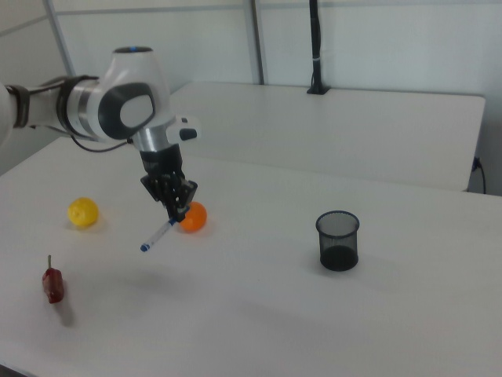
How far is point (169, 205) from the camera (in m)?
0.981
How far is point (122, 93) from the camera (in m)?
0.753
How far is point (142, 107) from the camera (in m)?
0.780
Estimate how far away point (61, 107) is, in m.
0.779
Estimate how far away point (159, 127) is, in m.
0.849
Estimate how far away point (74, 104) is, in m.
0.764
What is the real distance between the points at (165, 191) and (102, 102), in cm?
26.2
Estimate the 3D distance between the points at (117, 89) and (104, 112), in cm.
4.3
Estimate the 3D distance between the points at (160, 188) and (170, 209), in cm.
6.0
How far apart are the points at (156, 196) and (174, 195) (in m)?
0.048
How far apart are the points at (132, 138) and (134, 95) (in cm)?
13.1
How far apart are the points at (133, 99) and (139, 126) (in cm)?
4.7
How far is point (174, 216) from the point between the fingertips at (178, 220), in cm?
1.2
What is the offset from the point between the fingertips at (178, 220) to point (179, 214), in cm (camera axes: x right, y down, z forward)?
0.5, -1.3, -2.3
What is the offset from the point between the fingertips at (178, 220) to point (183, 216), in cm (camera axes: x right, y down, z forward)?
1.3, -1.0, -2.2
